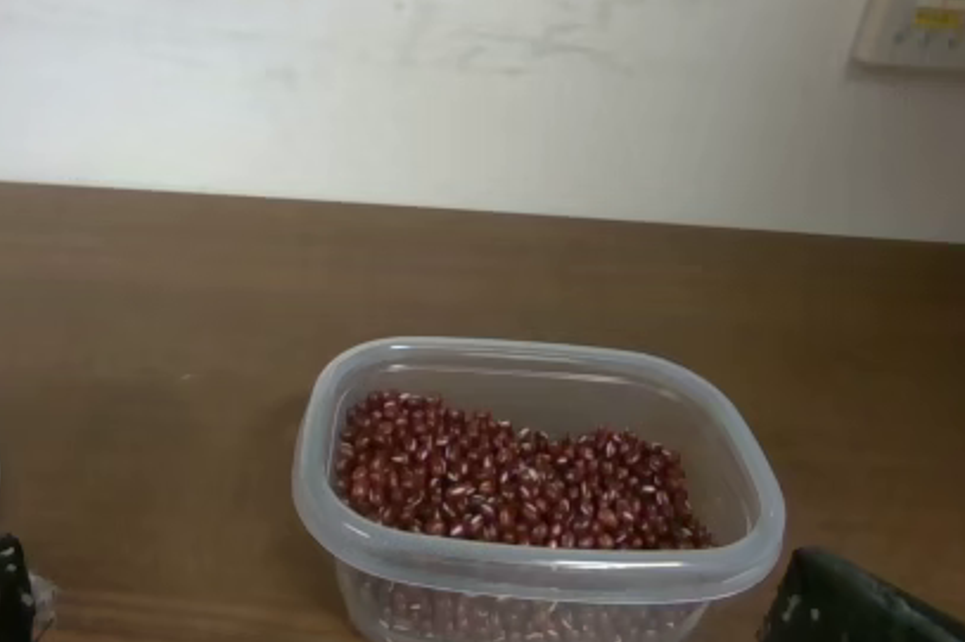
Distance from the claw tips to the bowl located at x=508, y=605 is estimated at 16.4 cm.
